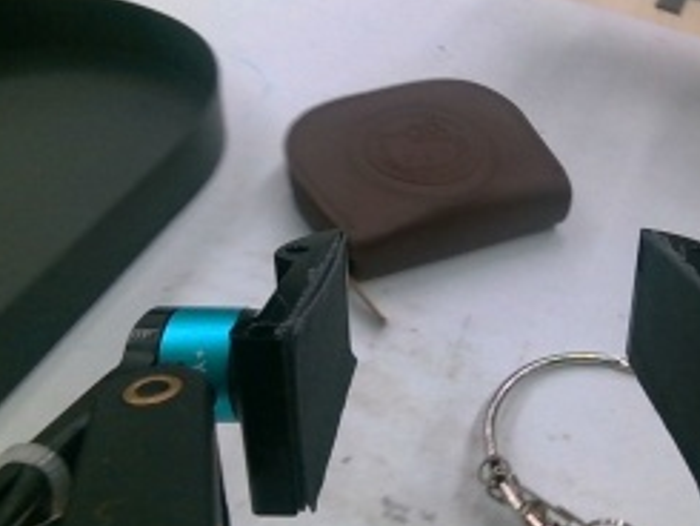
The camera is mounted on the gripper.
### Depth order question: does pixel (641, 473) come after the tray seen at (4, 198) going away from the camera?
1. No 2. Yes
1

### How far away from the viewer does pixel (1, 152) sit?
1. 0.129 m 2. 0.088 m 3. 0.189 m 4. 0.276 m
4

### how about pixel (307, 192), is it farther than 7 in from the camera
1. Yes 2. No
1

